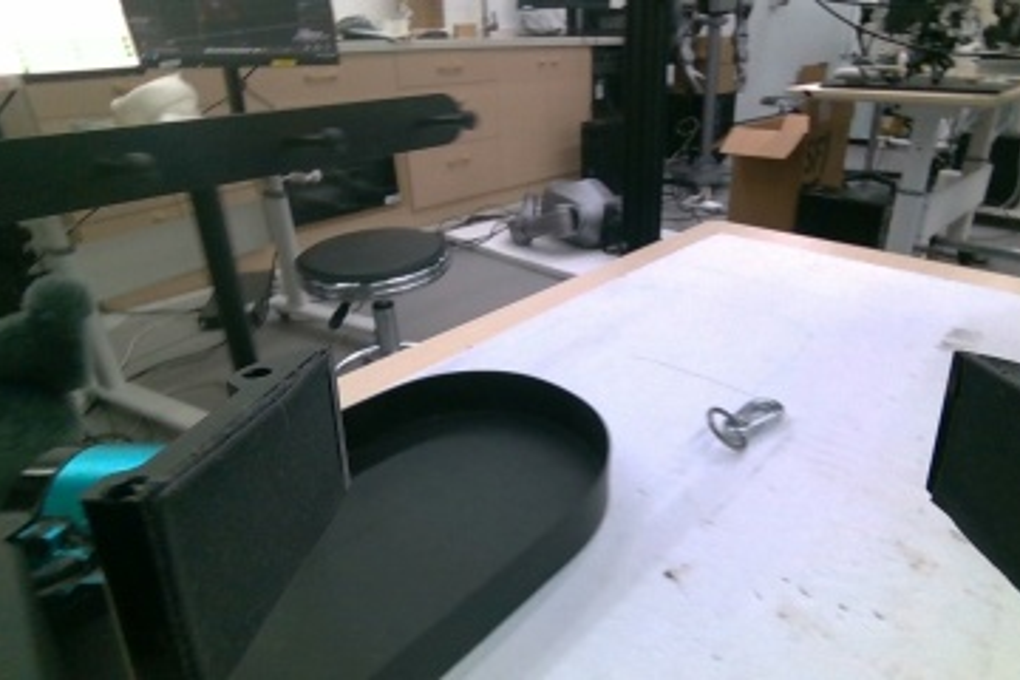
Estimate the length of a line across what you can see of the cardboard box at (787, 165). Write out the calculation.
Real size ≈ 41.4 cm
Edge pixels: (735, 165), (842, 165)
Apparent size = 842 − 735 = 107 px
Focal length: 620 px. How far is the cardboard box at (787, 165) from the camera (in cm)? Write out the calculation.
Distance from the camera = focal length × real size / apparent size = 620 × 41.4 / 107 = 239.9 cm
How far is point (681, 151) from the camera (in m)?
3.64
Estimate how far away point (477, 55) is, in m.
2.92
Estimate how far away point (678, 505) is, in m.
0.32
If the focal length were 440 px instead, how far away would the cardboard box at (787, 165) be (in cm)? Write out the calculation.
Distance from the camera = focal length × real size / apparent size = 440 × 41.4 / 107 = 170.2 cm
